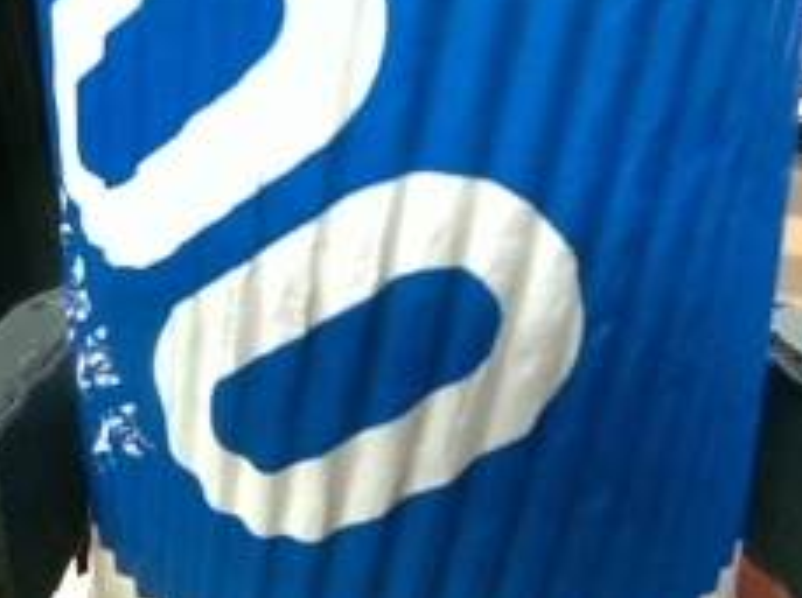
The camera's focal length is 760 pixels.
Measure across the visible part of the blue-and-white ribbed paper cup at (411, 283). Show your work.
Actual size ~ 5.6 cm
Edges: (68, 283), (772, 283)
Apparent size = 772 - 68 = 704 px
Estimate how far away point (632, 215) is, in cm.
5.2
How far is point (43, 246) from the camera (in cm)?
136.4
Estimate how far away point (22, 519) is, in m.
0.071
